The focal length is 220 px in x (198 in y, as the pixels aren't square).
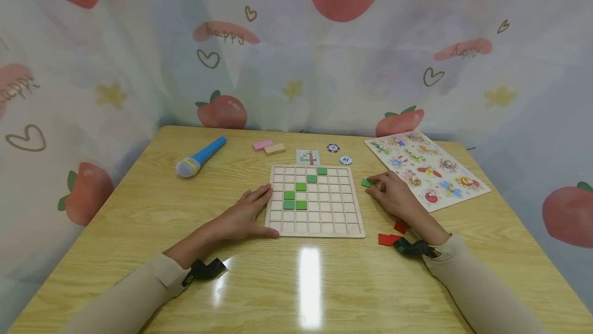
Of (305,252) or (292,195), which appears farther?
(292,195)

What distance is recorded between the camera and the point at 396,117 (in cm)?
68.6

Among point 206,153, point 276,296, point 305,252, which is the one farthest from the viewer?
point 206,153

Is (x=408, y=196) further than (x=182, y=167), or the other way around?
(x=182, y=167)

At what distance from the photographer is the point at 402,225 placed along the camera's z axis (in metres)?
0.501

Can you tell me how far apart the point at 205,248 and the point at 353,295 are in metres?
0.284

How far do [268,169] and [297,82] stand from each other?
272mm

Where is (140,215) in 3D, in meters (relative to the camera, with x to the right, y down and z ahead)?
(-0.344, 0.120, 0.478)

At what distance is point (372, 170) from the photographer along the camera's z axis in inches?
24.29

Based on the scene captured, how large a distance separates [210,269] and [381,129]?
25.80 inches

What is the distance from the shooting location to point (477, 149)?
2.393 feet

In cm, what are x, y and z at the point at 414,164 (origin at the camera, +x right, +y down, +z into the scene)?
(35.3, -0.7, 63.5)

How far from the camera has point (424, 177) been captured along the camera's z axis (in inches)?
23.61

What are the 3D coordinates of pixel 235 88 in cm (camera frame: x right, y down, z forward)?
(-17.3, -24.9, 62.3)

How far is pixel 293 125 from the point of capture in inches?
27.81

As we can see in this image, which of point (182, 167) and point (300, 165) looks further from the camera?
point (300, 165)

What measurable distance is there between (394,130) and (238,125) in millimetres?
531

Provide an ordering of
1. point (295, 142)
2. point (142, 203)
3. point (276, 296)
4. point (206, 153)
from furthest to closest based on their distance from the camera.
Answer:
point (295, 142) > point (206, 153) > point (142, 203) > point (276, 296)

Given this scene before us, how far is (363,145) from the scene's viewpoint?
0.682m

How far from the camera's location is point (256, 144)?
2.129ft

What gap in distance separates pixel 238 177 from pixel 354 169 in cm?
32.4

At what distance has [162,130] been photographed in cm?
67.9

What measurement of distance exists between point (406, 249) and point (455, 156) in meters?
0.425
